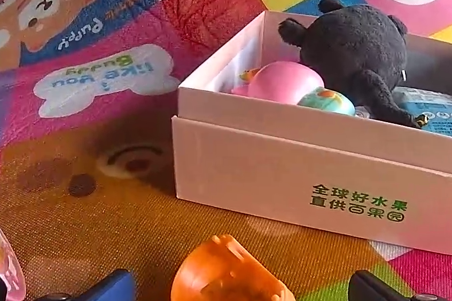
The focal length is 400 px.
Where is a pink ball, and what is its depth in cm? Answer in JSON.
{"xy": [282, 81], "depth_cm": 22.6}
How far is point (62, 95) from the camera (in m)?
0.346
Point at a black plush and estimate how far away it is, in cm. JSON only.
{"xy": [353, 45], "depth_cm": 24.1}
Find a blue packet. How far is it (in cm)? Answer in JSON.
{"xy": [451, 117], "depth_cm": 23.0}
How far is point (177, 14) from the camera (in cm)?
42.7
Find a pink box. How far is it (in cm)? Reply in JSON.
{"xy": [300, 165], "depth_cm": 19.0}
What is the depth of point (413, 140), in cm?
16.7
